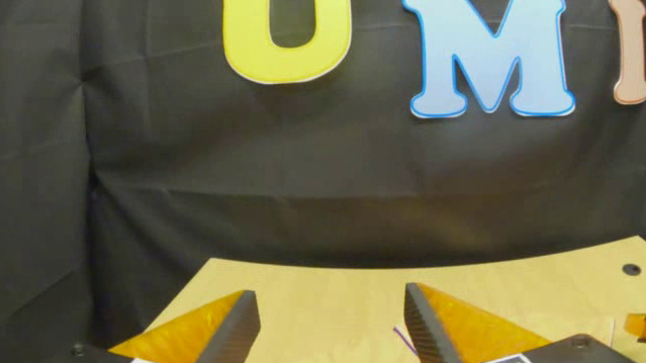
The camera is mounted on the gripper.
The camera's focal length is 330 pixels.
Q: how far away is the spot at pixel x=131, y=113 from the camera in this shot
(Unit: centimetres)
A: 77.4
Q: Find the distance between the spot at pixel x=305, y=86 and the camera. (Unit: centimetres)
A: 68.6
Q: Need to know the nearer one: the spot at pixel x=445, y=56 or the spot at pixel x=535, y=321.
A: spot at pixel x=535, y=321
